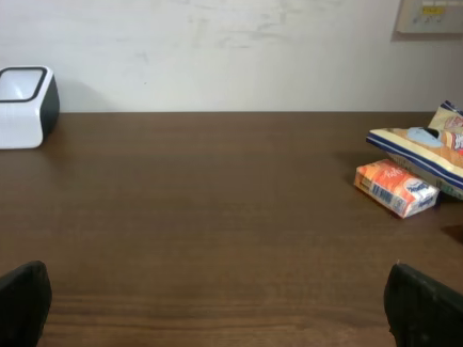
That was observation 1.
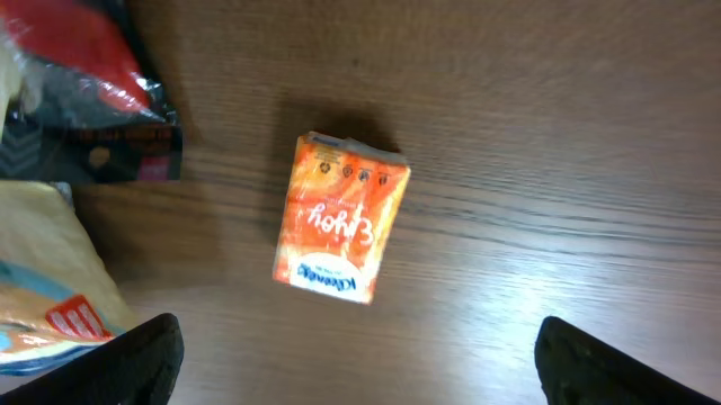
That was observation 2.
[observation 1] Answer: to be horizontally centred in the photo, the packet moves left.
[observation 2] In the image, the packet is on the left.
